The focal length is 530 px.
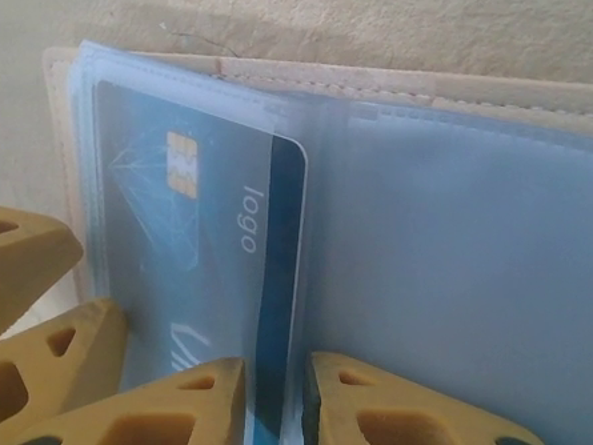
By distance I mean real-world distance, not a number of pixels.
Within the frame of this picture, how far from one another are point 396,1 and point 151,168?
0.066 meters

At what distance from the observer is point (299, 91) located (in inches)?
3.51

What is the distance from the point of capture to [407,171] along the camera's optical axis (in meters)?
0.083

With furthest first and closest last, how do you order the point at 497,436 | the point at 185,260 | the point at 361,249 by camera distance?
the point at 185,260 > the point at 361,249 > the point at 497,436

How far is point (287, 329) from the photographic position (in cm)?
10.3

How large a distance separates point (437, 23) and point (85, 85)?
3.50 inches

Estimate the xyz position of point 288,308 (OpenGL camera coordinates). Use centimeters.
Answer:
(-0.2, -1.6, -10.1)

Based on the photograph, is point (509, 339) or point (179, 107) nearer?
point (509, 339)

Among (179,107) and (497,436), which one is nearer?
(497,436)

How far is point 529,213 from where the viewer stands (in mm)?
65

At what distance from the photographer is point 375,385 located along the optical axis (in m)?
0.081

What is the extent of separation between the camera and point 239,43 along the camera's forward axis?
9.6cm

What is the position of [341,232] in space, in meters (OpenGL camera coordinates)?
(0.008, -0.002, -0.093)

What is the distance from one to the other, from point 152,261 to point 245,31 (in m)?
0.060

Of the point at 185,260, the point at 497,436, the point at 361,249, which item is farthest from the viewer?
the point at 185,260

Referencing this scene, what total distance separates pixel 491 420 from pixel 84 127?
11.1 centimetres

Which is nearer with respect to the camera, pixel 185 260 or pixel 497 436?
pixel 497 436

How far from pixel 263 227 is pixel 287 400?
0.116ft

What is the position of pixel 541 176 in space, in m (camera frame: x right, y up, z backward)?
(0.029, 0.006, -0.063)

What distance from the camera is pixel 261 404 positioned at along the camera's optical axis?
4.26 inches

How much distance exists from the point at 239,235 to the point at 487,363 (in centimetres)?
5.0

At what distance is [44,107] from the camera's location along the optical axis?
155mm

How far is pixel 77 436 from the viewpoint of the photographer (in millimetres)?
65
